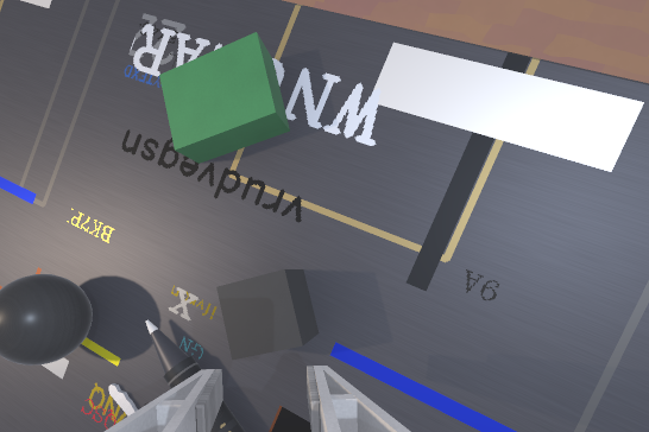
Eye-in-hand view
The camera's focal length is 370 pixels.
Operator: Depth of the cube at pixel <268, 313> from the viewer?
Robot: 16.1 centimeters.
Operator: Am I to the right of the marker at pixel <226, 424>, meaning I should slide left?
Robot: Yes.
Operator: Work out how far the ball at pixel <37, 319> is from the camera's viewpoint.
Robot: 18.6 centimeters.
Operator: Need the left-right offset of the block at pixel <224, 100> wrt the fingertips.
Robot: Left by 2.4 centimeters.
Operator: Which way is the ball at pixel <37, 319> from the fingertips, left or right, and how far?
Robot: Left by 11.9 centimeters.
Operator: Would lining up on point <587, 252> mean heading right?
Robot: Yes.
Operator: In the approach direction, what's the distance between the fingertips and the block at pixel <224, 100>?
Robot: 6.2 centimeters.
Operator: What's the planar correction from the current tool axis to point <574, 430>?
Robot: Right by 13.0 centimeters, down by 3.2 centimeters.
